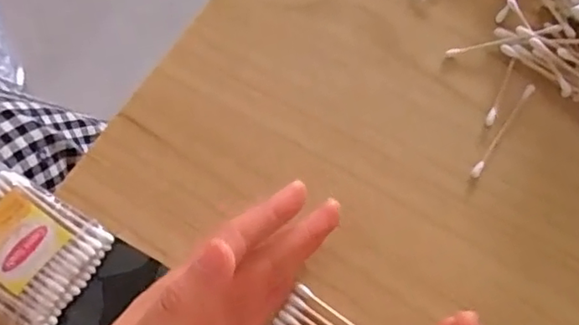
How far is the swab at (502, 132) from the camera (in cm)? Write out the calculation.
Edges: (533, 84), (471, 180)
Actual size ≈ 6.6 cm
Size in the image = sqrt((533 - 471)^2 + (180 - 84)^2) = 114 px
Focal length ≈ 590 px
Depth = focal length * actual size / size in the image = 590 * 6.6 / 114 = 34.2 cm
